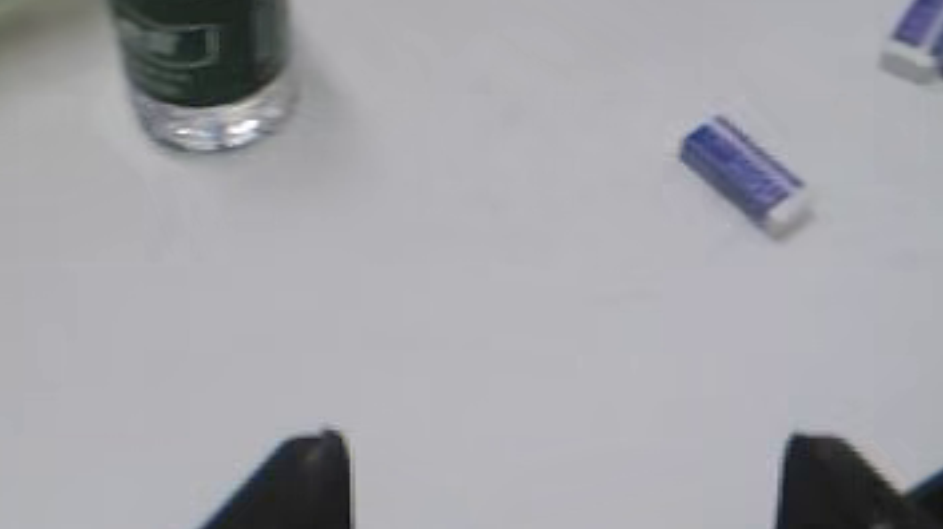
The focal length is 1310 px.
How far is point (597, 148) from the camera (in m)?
0.480
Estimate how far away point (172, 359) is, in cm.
41.0
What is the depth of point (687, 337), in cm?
43.1
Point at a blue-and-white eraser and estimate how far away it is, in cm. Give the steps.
Location: (719, 150)
Opposite edges: (695, 131), (801, 221)
Size in pixels = sqrt((801 - 695)**2 + (221 - 131)**2) = 139 px
True size ~ 4.9 cm
Distance = focal length * true size / size in pixels = 1310 * 4.9 / 139 = 46.2 cm
